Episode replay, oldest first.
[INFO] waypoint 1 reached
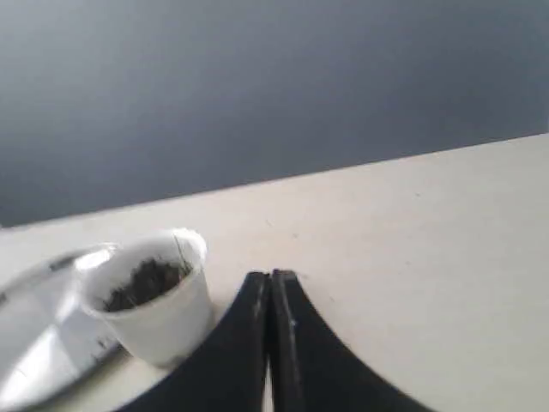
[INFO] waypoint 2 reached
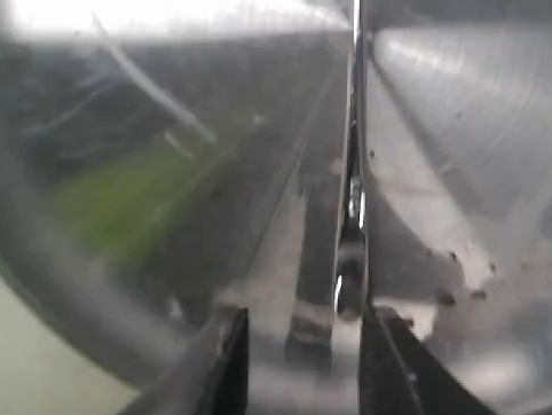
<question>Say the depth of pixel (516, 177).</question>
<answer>approx. 0.171 meters</answer>
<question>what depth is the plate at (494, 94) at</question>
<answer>approx. 0.169 meters</answer>
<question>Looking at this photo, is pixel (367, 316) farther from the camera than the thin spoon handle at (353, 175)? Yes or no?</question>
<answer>no</answer>
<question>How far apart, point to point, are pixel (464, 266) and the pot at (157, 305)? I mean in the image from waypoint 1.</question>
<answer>approx. 0.300 meters</answer>
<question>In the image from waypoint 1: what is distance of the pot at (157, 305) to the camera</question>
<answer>approx. 0.354 meters</answer>
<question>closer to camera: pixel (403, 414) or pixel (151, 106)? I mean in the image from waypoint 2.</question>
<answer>pixel (403, 414)</answer>
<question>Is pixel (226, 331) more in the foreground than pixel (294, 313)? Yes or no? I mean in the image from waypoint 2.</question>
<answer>yes</answer>
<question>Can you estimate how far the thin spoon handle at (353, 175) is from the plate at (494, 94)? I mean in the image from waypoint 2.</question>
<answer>approx. 0.049 meters</answer>
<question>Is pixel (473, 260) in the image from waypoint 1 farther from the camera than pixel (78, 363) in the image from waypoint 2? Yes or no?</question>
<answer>yes</answer>
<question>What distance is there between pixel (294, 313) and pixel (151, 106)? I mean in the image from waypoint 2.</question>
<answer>approx. 0.078 meters</answer>
